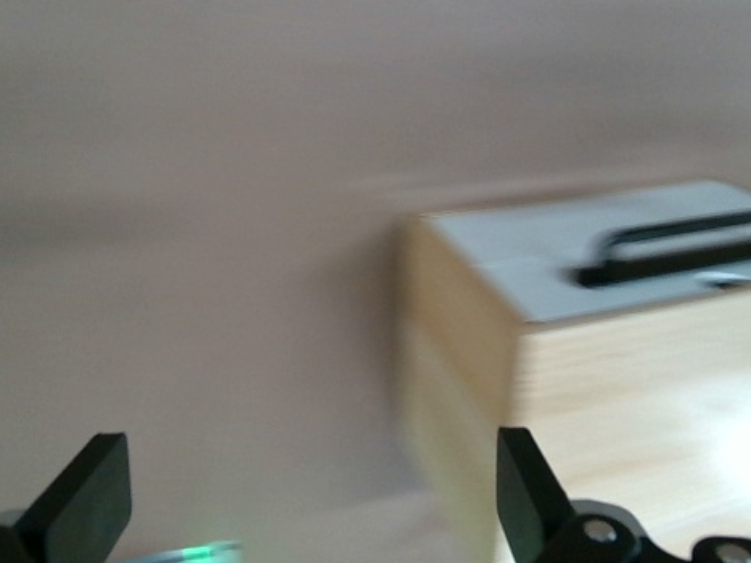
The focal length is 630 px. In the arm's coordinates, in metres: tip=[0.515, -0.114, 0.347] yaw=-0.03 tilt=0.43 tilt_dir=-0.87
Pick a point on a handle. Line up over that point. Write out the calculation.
Handle: at (610, 271)
Where the gripper would land: (205, 117)
Gap right in the picture: about 0.251 m
Gap up in the picture: about -0.093 m
Picture right, in the arm's axes = (cos(yaw), sin(yaw)) = (cos(-0.03), sin(-0.03)) = (1.000, -0.030)
Picture up, in the arm's axes = (-sin(yaw), cos(yaw)) = (0.030, 1.000)
Move = gap right * picture right + gap up * picture up = 0.251 * (1.000, -0.030) + (-0.093) * (0.030, 1.000) = (0.248, -0.101) m
Goal = tip + move = (0.515, -0.114) + (0.248, -0.101) = (0.763, -0.215) m
Length of the move = sqrt(0.248^2 + (-0.101)^2) = 0.268 m
Lined up to begin with (within 0.02 m)? 0.268 >= 0.02, so no
